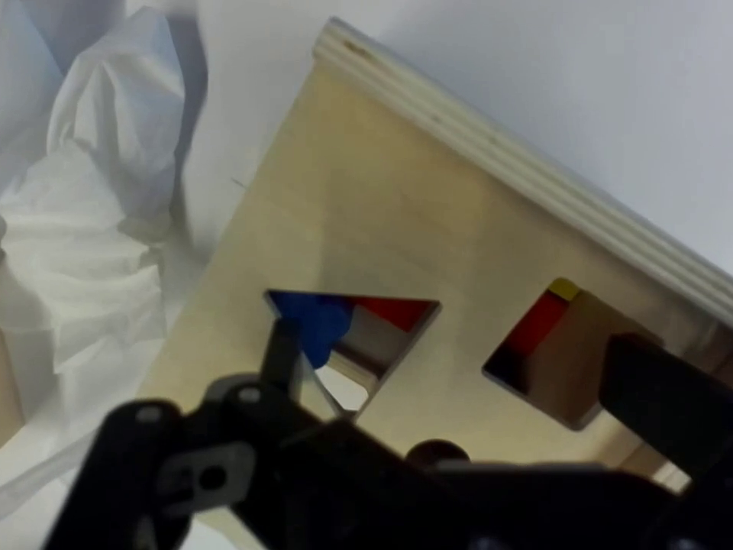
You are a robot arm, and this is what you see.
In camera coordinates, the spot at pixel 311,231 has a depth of 15 cm.
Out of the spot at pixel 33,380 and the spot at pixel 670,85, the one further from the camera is the spot at pixel 33,380.
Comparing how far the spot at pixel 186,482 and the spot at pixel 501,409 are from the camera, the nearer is the spot at pixel 186,482.
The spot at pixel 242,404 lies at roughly 11 cm from the camera.
